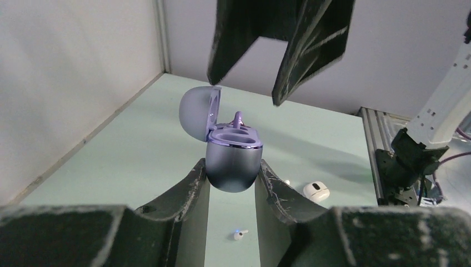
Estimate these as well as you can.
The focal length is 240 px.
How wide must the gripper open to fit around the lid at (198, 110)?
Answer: 1.9 cm
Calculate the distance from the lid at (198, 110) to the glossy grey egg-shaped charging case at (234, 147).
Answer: 2.5 cm
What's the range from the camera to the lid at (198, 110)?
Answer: 11.2 cm
